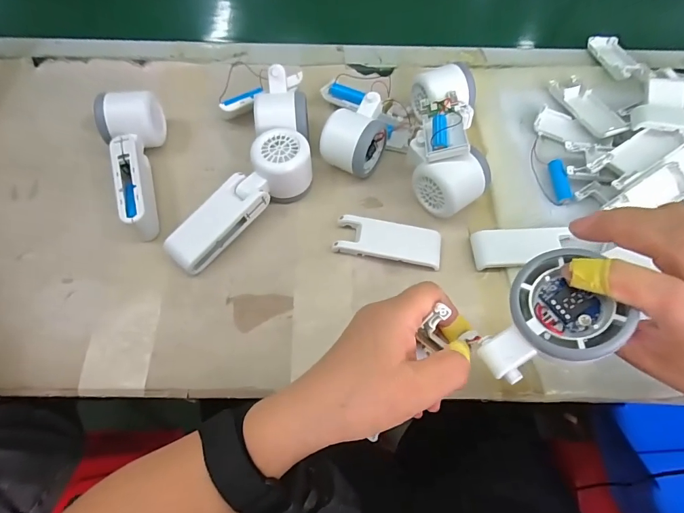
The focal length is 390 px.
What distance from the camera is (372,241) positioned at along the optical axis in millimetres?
378

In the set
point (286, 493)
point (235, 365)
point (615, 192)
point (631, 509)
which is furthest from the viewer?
point (631, 509)

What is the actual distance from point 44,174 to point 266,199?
0.243m

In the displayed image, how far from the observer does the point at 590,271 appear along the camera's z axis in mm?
196

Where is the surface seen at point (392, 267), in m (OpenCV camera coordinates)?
(0.049, 0.010, 0.384)

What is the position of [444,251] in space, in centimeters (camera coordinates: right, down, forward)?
(10.1, -0.5, 39.0)

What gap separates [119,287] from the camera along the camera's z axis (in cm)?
36.5

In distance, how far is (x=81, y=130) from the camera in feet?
1.437

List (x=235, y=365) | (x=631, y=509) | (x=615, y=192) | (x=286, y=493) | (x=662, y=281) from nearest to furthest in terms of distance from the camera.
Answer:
1. (x=662, y=281)
2. (x=286, y=493)
3. (x=235, y=365)
4. (x=615, y=192)
5. (x=631, y=509)

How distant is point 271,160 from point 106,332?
21.2 centimetres

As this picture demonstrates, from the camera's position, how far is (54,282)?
35.8 cm

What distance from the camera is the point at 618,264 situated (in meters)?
0.190

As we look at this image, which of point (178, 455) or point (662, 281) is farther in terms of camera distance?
point (178, 455)

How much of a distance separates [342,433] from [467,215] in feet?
0.891

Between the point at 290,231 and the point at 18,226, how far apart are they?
263mm

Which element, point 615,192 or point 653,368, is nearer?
point 653,368

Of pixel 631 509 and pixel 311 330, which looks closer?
pixel 311 330

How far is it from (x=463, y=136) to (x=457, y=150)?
2.5 centimetres

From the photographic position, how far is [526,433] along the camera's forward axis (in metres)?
0.555

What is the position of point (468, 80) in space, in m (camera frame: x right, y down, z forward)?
(0.135, -0.187, 0.418)

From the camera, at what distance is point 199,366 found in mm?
337

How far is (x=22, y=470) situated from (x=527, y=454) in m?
0.628

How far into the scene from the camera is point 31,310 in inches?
13.49
